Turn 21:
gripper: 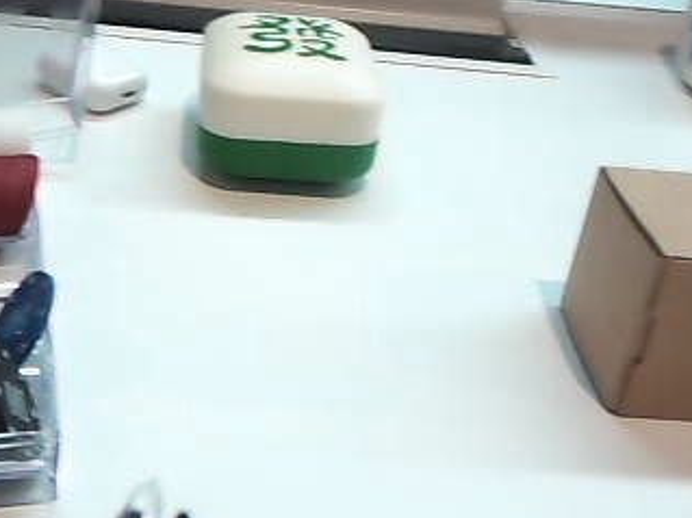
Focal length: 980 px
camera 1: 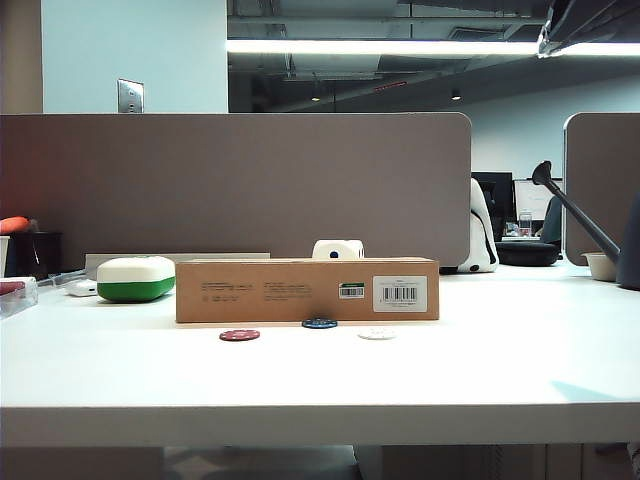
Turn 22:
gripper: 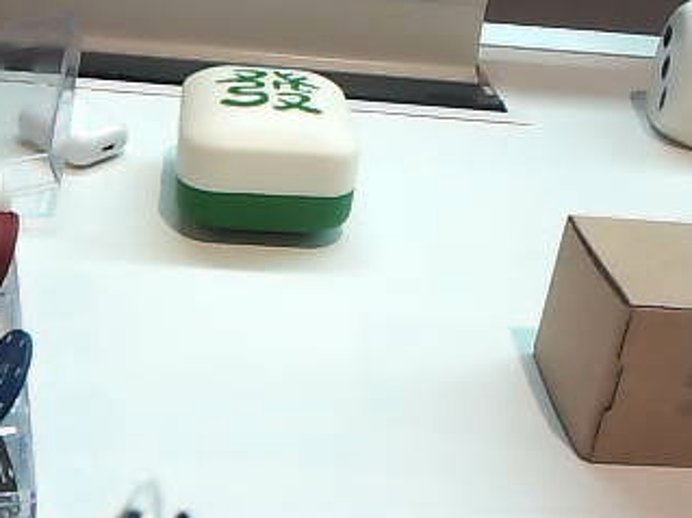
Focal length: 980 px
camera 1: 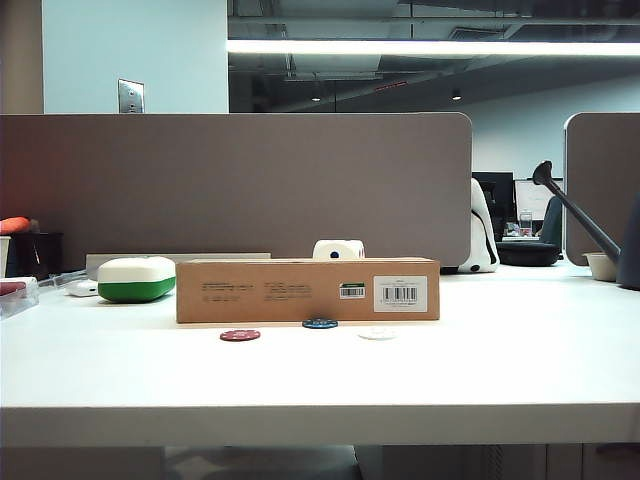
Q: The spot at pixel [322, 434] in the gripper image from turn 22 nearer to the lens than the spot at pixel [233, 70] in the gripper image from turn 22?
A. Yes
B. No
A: A
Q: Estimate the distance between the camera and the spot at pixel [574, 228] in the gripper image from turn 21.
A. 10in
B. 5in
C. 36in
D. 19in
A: D
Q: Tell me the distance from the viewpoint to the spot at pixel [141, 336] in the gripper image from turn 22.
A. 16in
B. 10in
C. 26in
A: A
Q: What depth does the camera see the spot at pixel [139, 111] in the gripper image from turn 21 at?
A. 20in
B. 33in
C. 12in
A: A
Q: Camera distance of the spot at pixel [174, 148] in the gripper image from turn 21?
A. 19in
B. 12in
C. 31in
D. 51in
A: A
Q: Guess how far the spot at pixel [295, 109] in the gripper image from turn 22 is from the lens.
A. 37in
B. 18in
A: B
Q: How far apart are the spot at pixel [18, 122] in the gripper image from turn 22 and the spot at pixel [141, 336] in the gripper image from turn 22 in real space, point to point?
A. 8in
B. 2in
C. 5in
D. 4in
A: A
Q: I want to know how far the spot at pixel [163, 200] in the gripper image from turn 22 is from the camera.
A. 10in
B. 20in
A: B
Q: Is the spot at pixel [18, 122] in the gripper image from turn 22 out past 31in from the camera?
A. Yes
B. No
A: B
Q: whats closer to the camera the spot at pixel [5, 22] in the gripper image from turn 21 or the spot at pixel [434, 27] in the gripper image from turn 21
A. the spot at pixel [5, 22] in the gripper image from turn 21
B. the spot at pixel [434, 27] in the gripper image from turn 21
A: A
